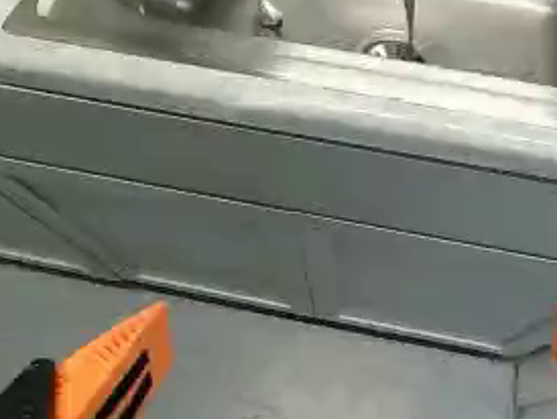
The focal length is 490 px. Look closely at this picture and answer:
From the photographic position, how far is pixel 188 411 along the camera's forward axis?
112.2cm

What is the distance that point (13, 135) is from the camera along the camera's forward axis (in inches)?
22.56

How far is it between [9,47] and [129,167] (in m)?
0.165

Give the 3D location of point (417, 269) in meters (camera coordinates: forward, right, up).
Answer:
(0.662, 0.196, -0.085)

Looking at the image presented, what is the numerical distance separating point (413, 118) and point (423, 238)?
0.218 meters

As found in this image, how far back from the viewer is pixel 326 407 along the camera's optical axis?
1.087 meters

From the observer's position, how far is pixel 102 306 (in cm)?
124.7

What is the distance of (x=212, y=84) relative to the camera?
1.343 feet

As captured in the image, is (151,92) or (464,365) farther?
(464,365)

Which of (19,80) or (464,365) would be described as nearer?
(19,80)

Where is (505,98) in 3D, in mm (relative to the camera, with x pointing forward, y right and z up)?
(367, 182, 89)

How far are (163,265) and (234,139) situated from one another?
1.966ft

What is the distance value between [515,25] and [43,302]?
118.8 centimetres

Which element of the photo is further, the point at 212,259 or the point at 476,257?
the point at 212,259

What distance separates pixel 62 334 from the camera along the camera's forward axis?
4.032 ft

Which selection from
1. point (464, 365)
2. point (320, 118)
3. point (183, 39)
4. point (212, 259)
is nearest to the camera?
point (320, 118)

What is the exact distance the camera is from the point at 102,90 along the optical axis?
0.435 meters

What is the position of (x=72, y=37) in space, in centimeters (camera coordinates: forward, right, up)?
(44.6, -17.3, 14.7)

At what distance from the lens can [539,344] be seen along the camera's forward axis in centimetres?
86.9

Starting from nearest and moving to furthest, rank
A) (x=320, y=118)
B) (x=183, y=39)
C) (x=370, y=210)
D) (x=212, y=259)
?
(x=320, y=118) < (x=183, y=39) < (x=370, y=210) < (x=212, y=259)

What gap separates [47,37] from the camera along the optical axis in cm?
44.9

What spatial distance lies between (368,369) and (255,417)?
10.73 inches

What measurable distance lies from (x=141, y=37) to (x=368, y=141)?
0.215 metres
